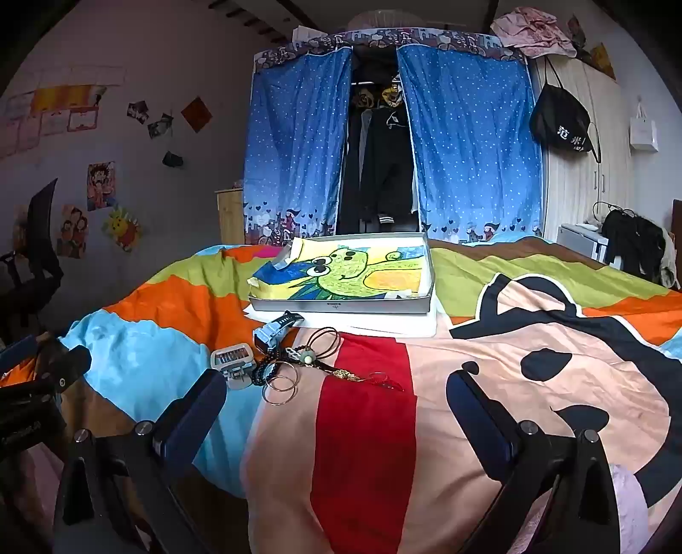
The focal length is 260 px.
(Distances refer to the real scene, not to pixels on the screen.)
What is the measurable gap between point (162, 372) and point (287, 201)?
1.241 metres

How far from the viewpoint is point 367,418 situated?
10.62 inches

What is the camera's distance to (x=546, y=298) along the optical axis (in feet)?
1.358

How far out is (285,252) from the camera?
650 mm

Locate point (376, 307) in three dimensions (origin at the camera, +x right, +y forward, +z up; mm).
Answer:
(66, 434, -17)

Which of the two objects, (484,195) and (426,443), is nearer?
(426,443)

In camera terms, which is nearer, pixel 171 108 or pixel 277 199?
pixel 277 199

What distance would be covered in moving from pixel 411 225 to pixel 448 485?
1.360 m

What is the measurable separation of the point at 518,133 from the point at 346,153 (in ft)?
2.891

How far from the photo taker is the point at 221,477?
0.196m

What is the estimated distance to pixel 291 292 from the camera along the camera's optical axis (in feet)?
1.787

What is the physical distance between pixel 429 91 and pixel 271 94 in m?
0.875

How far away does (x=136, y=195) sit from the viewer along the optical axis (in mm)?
1564

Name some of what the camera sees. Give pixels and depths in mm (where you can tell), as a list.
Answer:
- dark bead bracelet [267,370]
- green pendant [308,356]: 386 mm
- shallow grey tray [341,305]: 448 mm
- blue watch [275,329]: 396 mm

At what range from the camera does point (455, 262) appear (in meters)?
0.546

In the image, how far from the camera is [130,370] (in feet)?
0.996

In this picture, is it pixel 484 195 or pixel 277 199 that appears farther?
pixel 277 199

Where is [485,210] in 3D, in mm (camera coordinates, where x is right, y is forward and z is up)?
(700, 1046, 408)
